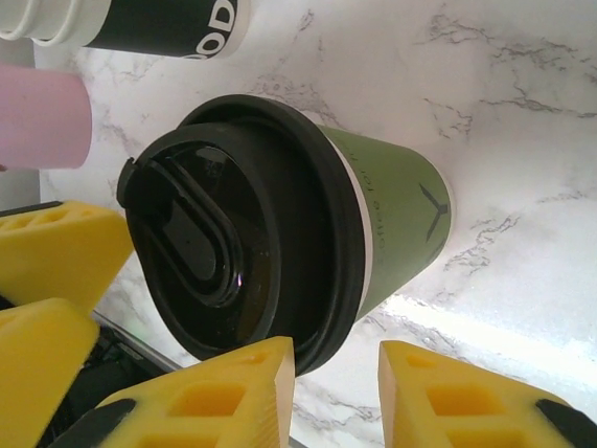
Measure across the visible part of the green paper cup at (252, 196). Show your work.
Actual size ~ 7.5 cm
Edge pixels: (183, 122), (363, 314)
Size in pixels = sqrt((363 - 183)**2 + (314 - 122)**2) = 263 px
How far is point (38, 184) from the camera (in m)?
0.58
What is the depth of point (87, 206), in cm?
16.0
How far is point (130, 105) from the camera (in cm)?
38.1
